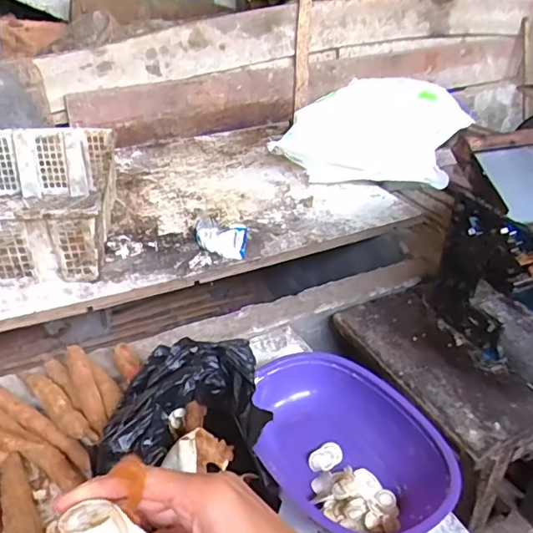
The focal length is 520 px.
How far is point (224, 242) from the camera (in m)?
1.065
